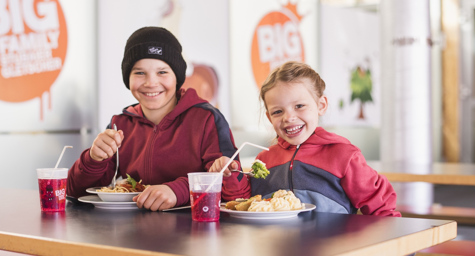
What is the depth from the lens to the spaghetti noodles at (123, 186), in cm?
141.7
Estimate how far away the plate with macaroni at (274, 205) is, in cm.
114.5
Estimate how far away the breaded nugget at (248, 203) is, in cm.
117.3
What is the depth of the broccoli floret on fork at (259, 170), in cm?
122.1
